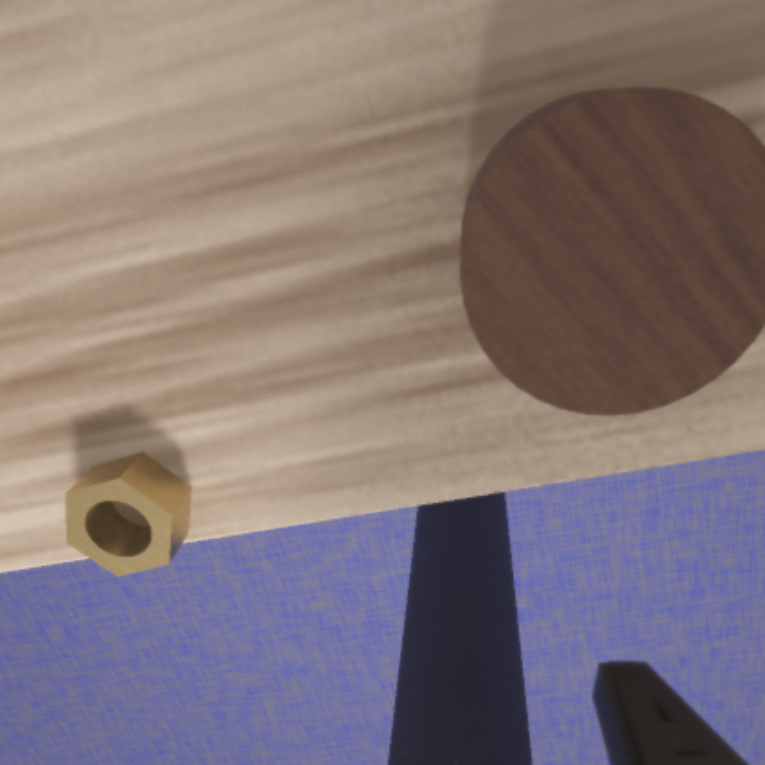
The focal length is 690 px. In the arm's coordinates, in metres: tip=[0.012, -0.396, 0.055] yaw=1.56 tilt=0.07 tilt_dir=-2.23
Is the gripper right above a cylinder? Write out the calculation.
Cylinder: at (624, 248)
Spot straight below the gripper: (372, 396)
Error right in the image ≈ 0.048 m
Error up in the image ≈ 0.043 m
Image right, in the arm's axes = (cos(yaw), sin(yaw)) = (cos(1.56), sin(1.56)) = (0.011, 1.000)
Image up, in the arm's axes = (-sin(yaw), cos(yaw)) = (-1.000, 0.011)
Move = error right * image right + error up * image up = 0.048 * (0.011, 1.000) + 0.043 * (-1.000, 0.011) = (-0.042, 0.048) m
Target = tip + move = (0.012, -0.396) + (-0.042, 0.048) = (-0.030, -0.348) m
Distance to move = sqrt((-0.042)^2 + 0.048^2) = 0.064 m
Lined up (within 0.02 m)? 0.064 >= 0.02, so no
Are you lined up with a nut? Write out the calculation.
Nut: at (117, 532)
Spot straight below the gripper: (372, 396)
Error right in the image ≈ -0.066 m
Error up in the image ≈ -0.039 m
Image right, in the arm's axes = (cos(yaw), sin(yaw)) = (cos(1.56), sin(1.56)) = (0.011, 1.000)
Image up, in the arm's axes = (-sin(yaw), cos(yaw)) = (-1.000, 0.011)
Move = error right * image right + error up * image up = -0.066 * (0.011, 1.000) + (-0.039) * (-1.000, 0.011) = (0.038, -0.066) m
Target = tip + move = (0.012, -0.396) + (0.038, -0.066) = (0.050, -0.462) m
Distance to move = sqrt(0.038^2 + (-0.066)^2) = 0.076 m
Lined up (within 0.02 m)? 0.076 >= 0.02, so no
